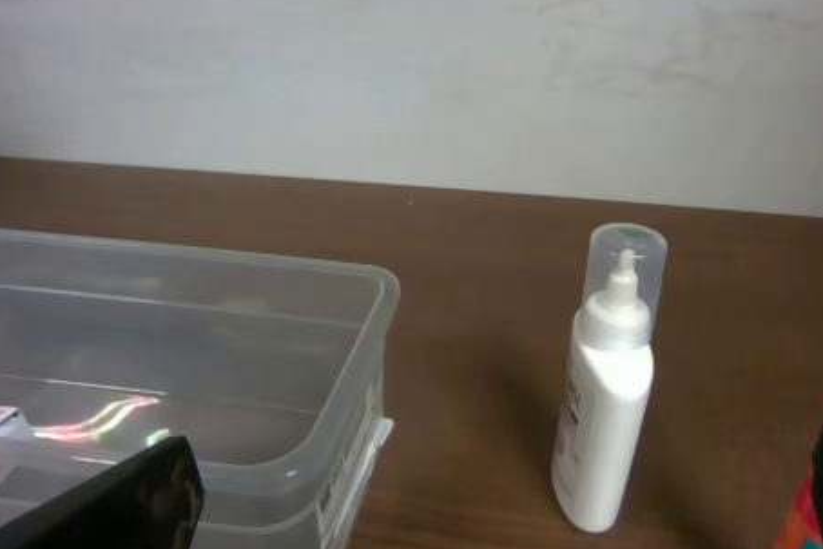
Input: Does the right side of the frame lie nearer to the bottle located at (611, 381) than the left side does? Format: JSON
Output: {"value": "yes"}
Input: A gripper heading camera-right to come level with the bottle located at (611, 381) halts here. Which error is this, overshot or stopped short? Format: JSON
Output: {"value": "stopped short"}
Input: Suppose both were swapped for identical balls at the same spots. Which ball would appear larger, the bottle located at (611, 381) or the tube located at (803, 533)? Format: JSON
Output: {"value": "the tube"}
